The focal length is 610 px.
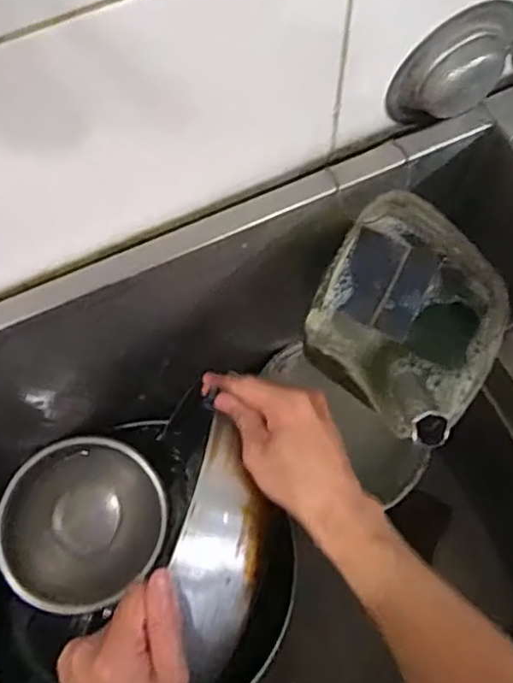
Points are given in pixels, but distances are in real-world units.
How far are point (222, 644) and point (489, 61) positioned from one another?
431mm

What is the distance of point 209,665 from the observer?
42.9cm

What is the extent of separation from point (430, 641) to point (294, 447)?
0.450 feet

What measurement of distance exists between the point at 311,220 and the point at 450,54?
0.147m

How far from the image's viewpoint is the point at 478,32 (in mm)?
386

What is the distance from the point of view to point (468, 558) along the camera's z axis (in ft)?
2.232

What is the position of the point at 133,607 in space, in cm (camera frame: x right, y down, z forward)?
(-7.4, 16.0, 39.9)

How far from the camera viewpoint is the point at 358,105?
0.413 m

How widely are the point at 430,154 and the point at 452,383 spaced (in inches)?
6.62

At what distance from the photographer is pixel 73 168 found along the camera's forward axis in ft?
1.163

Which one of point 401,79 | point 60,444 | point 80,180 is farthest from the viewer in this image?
point 60,444

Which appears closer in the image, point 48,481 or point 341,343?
point 341,343

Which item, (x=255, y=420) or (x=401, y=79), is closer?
(x=401, y=79)

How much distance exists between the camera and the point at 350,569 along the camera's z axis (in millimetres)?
411

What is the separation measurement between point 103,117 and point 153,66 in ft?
0.137

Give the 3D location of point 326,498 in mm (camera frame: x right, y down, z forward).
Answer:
(47, 102, 420)

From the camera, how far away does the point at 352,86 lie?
1.287 ft

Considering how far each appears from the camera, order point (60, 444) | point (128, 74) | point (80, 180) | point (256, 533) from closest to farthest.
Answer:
1. point (128, 74)
2. point (80, 180)
3. point (256, 533)
4. point (60, 444)

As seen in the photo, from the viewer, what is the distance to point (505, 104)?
1.463 ft

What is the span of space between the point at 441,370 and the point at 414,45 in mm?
228

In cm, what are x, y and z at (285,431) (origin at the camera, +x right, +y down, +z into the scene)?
(2.0, 6.0, 42.7)

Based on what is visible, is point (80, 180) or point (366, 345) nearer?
point (80, 180)

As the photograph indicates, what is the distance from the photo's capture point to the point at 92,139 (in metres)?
0.335
